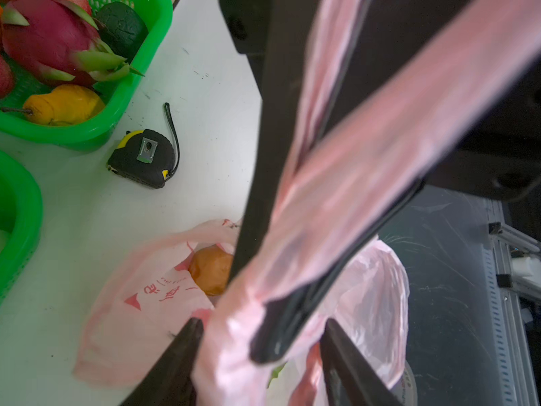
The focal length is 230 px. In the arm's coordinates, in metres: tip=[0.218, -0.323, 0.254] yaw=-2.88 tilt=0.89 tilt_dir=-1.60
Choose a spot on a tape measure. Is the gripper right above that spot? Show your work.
Tape measure: pixel (143, 159)
Going straight down, the gripper lands at: (199, 308)
Gap right in the picture ≈ -0.093 m
Gap up in the picture ≈ 0.171 m
Picture right, in the arm's axes = (cos(yaw), sin(yaw)) = (cos(-2.88), sin(-2.88)) = (-0.966, -0.259)
Picture up, in the arm's axes = (-sin(yaw), cos(yaw)) = (0.259, -0.966)
Move = gap right · picture right + gap up · picture up = -0.093 · (-0.966, -0.259) + 0.171 · (0.259, -0.966) = (0.134, -0.141) m
Target = tip + move = (0.218, -0.323) + (0.134, -0.141) = (0.352, -0.464) m
Distance to move = √(0.134² + (-0.141)²) = 0.195 m
Lined up (within 0.02 m)? 0.195 ≥ 0.02, so no
